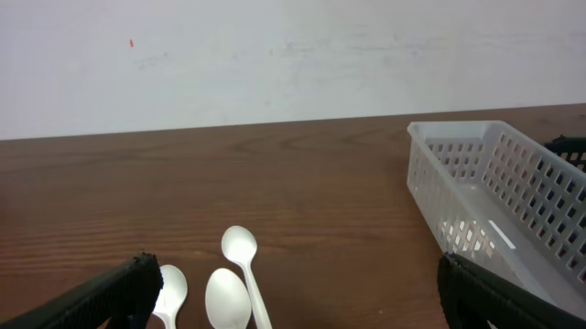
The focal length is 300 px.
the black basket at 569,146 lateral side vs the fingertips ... Right
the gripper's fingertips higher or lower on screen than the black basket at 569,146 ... Lower
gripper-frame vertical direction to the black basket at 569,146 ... Down
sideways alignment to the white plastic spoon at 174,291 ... Left by 11 centimetres
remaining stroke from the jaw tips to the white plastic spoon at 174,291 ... 12 centimetres
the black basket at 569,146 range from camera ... 35 centimetres
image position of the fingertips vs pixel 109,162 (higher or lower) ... Lower
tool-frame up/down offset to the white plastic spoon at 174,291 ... Down by 15 centimetres
